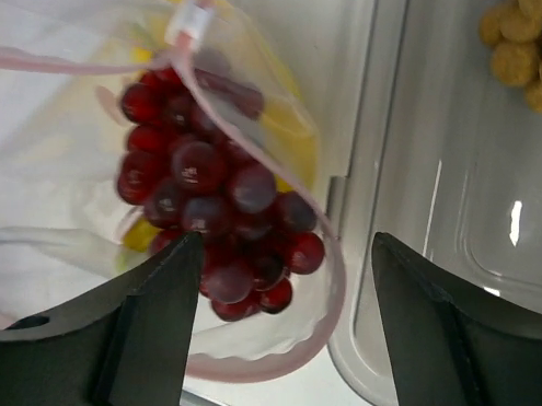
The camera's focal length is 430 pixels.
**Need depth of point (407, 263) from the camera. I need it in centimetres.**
11.2

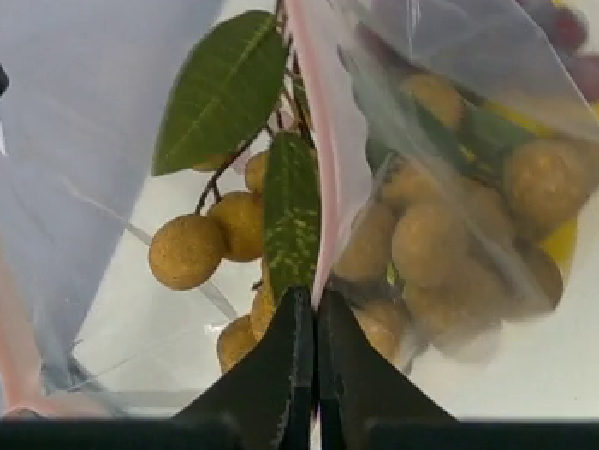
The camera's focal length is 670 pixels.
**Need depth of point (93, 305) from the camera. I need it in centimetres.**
77.9

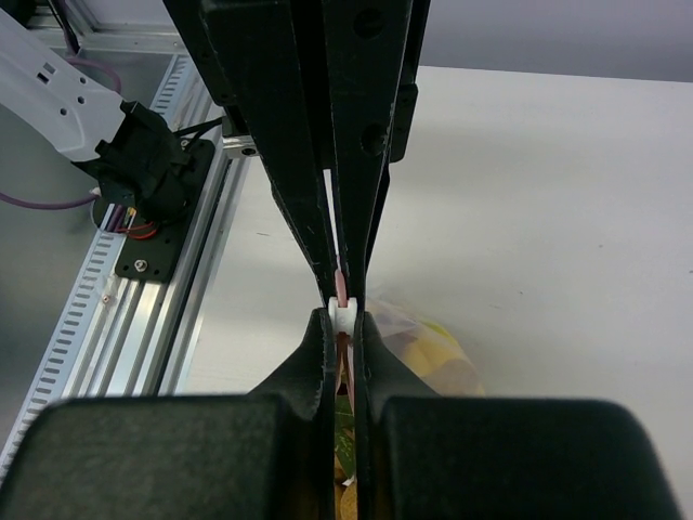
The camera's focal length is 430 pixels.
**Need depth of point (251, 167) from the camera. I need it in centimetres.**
54.3

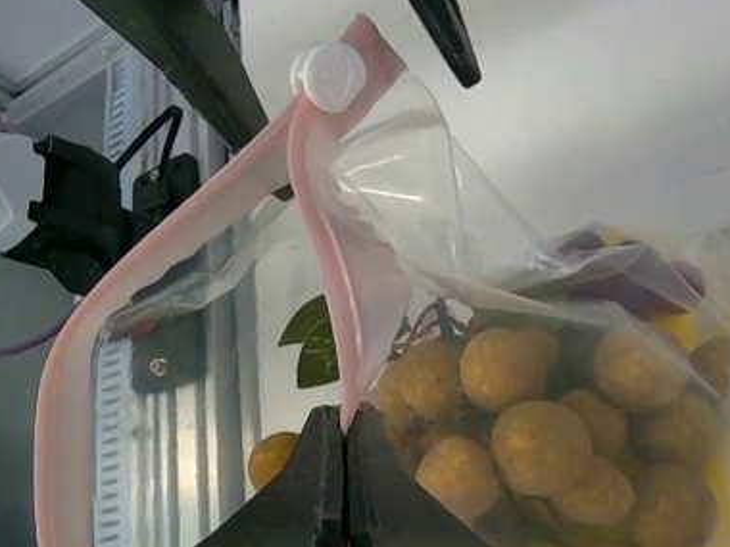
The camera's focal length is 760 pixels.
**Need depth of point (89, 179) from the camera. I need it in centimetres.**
51.7

